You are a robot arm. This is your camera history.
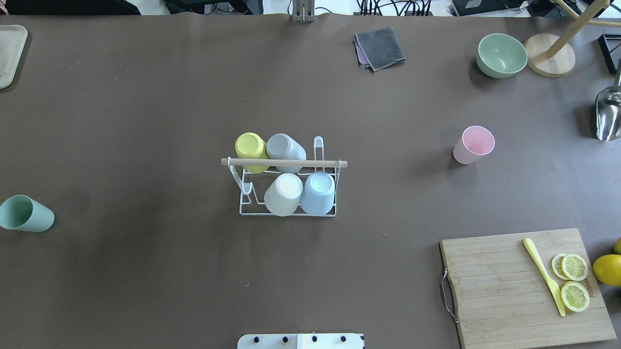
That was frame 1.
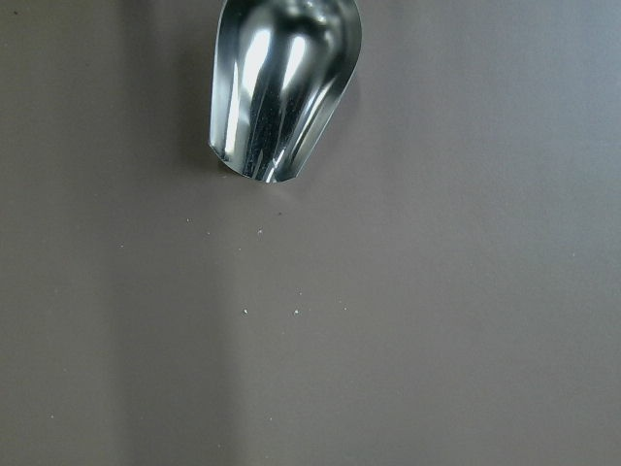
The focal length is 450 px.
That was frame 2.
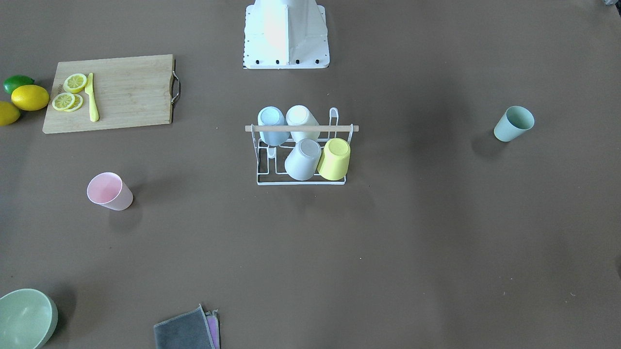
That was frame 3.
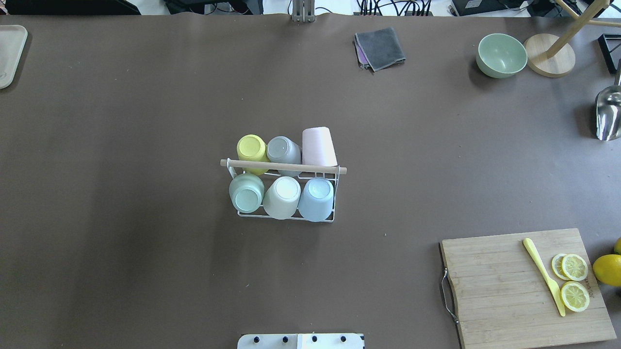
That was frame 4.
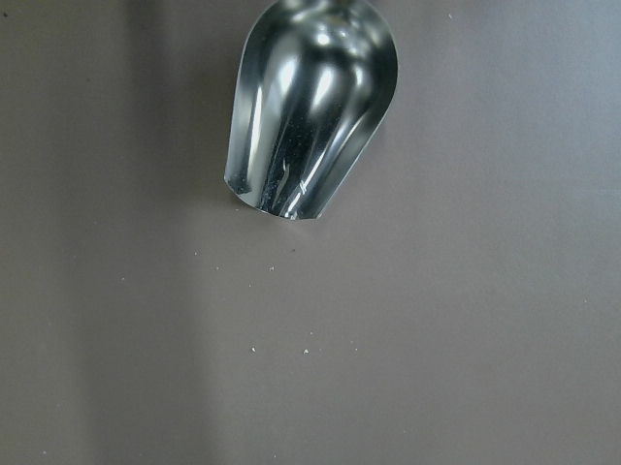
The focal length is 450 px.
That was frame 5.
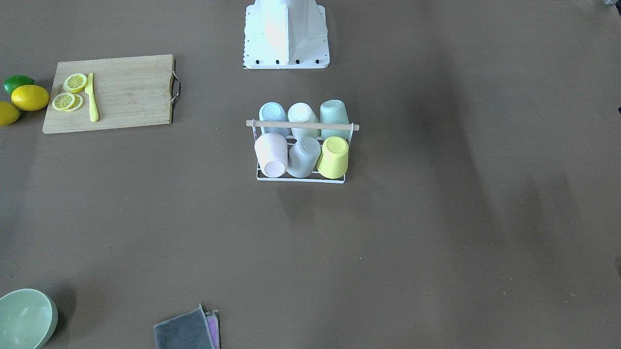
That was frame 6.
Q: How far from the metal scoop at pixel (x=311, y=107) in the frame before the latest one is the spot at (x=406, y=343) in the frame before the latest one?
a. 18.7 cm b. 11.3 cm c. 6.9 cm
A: a
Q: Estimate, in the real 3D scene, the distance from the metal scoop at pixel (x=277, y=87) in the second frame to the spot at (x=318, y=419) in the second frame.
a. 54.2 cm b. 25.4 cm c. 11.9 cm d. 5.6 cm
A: b
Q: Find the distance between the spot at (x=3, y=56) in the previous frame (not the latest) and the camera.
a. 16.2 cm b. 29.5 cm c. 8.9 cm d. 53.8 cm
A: b
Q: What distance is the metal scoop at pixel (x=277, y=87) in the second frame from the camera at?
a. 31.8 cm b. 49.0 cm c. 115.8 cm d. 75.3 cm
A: a
